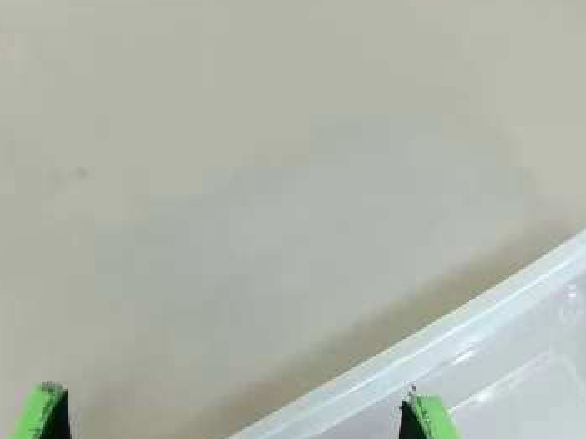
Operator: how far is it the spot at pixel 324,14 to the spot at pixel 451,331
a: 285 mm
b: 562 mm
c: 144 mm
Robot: c
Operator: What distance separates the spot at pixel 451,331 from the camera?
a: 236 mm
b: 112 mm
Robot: a
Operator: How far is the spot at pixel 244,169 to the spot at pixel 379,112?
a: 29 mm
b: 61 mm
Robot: b
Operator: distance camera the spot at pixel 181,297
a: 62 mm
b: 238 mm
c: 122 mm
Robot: b
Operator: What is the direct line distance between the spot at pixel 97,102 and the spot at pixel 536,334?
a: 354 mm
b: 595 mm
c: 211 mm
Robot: c
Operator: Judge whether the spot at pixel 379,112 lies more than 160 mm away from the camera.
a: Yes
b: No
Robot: a
